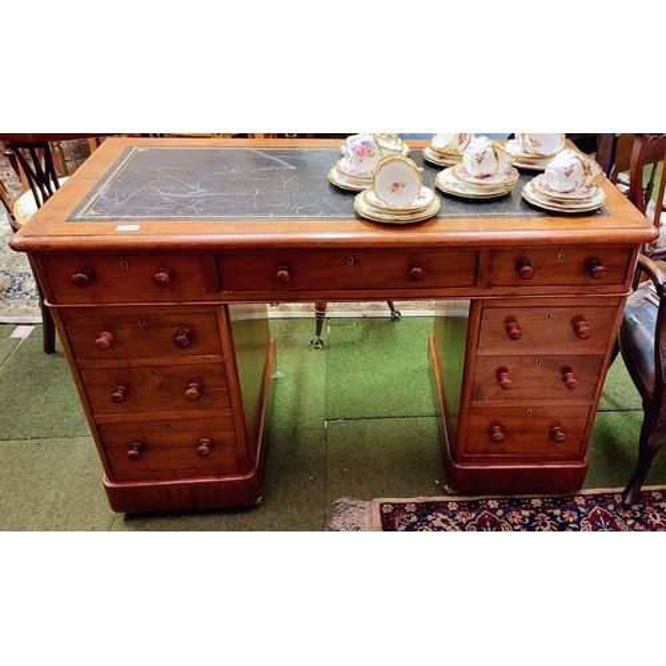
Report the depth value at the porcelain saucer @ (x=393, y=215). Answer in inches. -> Around 65 inches
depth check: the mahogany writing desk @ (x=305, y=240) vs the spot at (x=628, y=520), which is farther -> The spot at (x=628, y=520)
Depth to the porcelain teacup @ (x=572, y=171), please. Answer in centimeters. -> Around 170 centimeters
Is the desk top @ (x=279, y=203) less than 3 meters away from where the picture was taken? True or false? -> True
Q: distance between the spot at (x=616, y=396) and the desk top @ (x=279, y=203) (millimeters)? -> Around 1100 millimeters
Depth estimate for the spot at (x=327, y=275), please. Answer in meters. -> Around 1.68 meters
